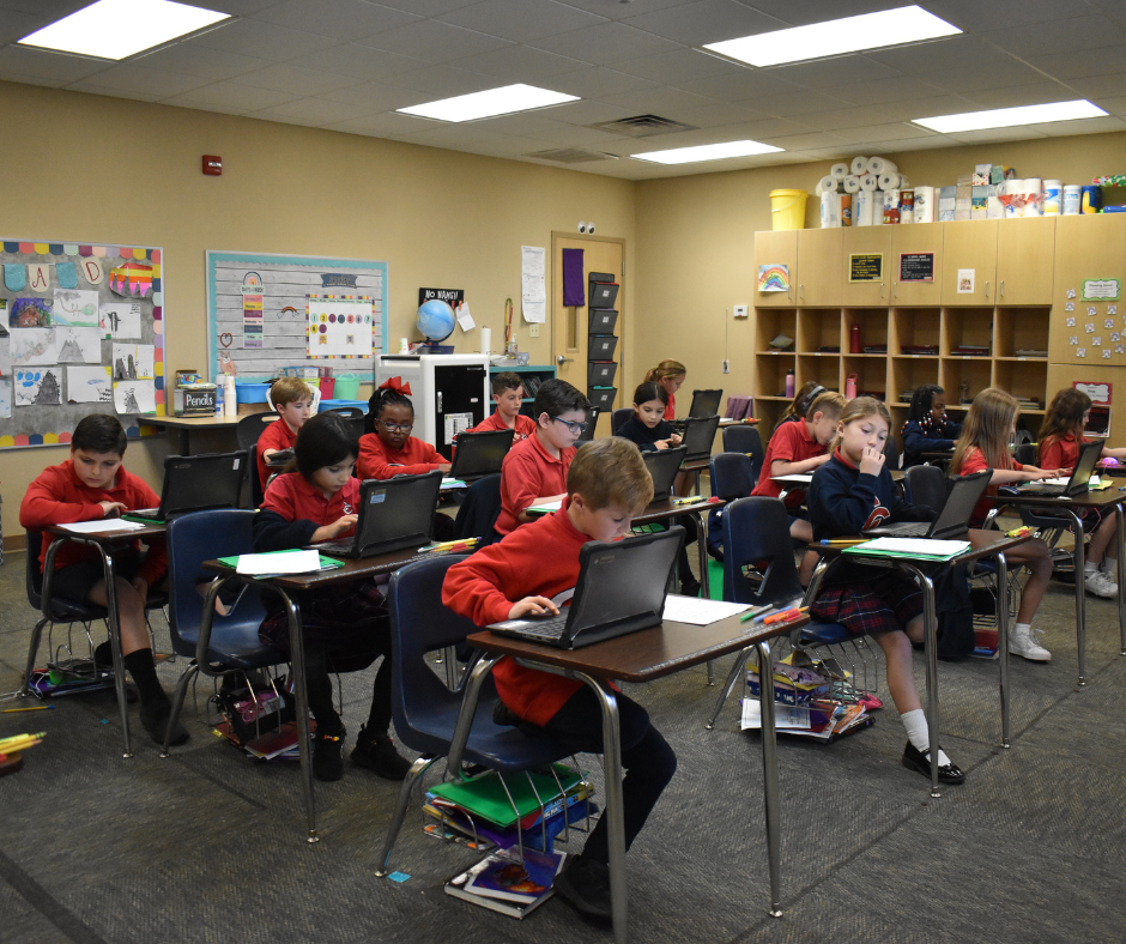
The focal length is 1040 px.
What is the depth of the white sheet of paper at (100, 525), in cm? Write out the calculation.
Endpoints: (62, 527), (143, 524)
Actual size ≈ 27.3 cm
Apparent size = √((143 − 62)² + (527 − 524)²) = 81 px
Depth = focal length × actual size ÷ apparent size = 1040 × 27.3 ÷ 81 = 350.5 cm
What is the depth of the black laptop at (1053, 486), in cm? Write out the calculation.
Endpoints: (1023, 494), (1101, 440)
Actual size ≈ 41.1 cm
Apparent size = √((1101 − 1023)² + (494 − 440)²) = 95 px
Depth = focal length × actual size ÷ apparent size = 1040 × 41.1 ÷ 95 = 449.9 cm
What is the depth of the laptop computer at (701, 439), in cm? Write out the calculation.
Endpoints: (714, 415), (705, 463)
Actual size ≈ 29.8 cm
Apparent size = √((714 − 705)² + (463 − 415)²) = 49 px
Depth = focal length × actual size ÷ apparent size = 1040 × 29.8 ÷ 49 = 632.5 cm
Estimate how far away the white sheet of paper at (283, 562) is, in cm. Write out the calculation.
Endpoints: (235, 566), (320, 559)
Actual size ≈ 23.2 cm
Apparent size = √((320 − 235)² + (566 − 559)²) = 85 px
Depth = focal length × actual size ÷ apparent size = 1040 × 23.2 ÷ 85 = 283.9 cm
